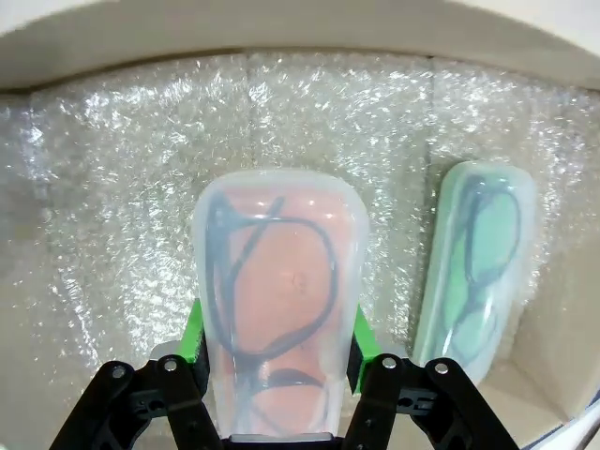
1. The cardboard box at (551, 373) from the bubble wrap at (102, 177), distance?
339 millimeters
